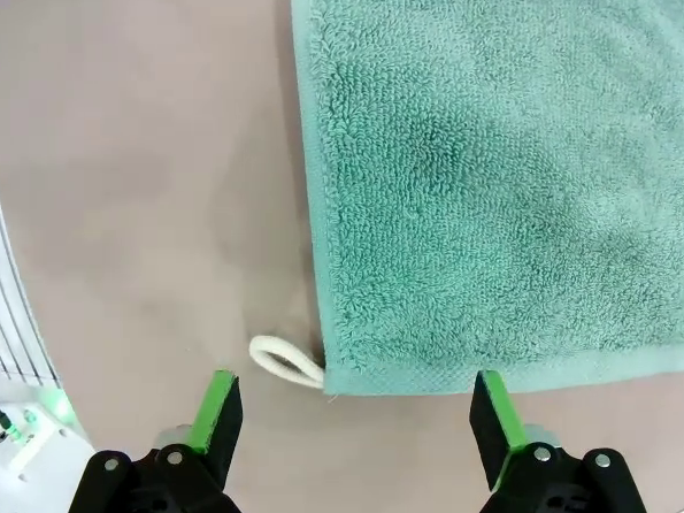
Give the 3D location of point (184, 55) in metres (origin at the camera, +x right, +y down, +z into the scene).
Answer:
(-0.050, -0.064, 0.116)

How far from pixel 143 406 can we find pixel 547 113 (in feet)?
0.680

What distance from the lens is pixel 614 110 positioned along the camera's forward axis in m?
0.116

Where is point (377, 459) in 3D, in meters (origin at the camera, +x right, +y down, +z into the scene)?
(0.017, 0.095, 0.180)

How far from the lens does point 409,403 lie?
0.166 m

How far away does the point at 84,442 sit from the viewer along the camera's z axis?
36.7 centimetres

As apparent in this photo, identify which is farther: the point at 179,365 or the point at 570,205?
the point at 179,365

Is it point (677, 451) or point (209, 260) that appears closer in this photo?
point (209, 260)

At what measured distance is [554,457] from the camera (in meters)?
0.089

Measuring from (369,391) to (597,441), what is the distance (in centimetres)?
13.1

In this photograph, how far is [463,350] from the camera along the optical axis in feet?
0.505

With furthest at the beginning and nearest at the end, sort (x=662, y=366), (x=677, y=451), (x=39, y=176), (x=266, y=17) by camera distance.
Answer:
(x=677, y=451), (x=662, y=366), (x=39, y=176), (x=266, y=17)

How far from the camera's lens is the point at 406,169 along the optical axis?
12.8cm

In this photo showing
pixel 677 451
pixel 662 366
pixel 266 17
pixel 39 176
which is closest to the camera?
pixel 266 17

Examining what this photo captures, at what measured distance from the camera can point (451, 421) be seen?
17.0cm

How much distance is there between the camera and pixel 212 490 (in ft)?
0.261

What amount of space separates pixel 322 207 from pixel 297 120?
1.15 inches

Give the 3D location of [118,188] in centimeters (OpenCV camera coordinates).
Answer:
(-8.0, -2.5, 13.4)

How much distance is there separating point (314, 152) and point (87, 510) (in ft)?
0.385

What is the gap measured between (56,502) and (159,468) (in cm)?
38.6

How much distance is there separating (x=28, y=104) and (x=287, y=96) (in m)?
0.105

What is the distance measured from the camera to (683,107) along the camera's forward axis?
4.38 inches

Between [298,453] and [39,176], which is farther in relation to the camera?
[298,453]
